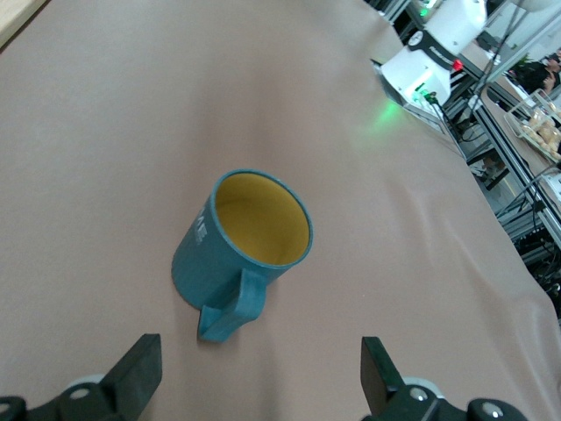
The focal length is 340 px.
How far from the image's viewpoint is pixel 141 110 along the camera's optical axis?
362mm

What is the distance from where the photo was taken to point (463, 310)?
0.481 m

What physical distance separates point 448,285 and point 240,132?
0.368m

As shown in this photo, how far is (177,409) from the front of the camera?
0.226 metres

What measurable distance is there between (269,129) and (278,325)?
0.278m

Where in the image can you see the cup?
(253, 254)

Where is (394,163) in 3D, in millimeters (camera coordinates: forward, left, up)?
(638, -210, 95)

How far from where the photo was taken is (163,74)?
0.417m

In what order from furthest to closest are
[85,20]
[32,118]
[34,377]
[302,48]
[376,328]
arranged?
[302,48] → [85,20] → [376,328] → [32,118] → [34,377]

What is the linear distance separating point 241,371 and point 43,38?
1.238ft

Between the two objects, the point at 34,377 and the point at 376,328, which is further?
the point at 376,328

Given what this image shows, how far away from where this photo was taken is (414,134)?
0.794 meters

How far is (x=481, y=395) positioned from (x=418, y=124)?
649mm

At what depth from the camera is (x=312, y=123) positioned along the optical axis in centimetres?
55.4

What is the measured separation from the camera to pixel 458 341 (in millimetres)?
431

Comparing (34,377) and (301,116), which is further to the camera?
(301,116)

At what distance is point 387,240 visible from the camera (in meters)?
0.476

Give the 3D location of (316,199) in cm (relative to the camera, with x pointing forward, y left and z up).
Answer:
(44.1, -4.2, 1.9)
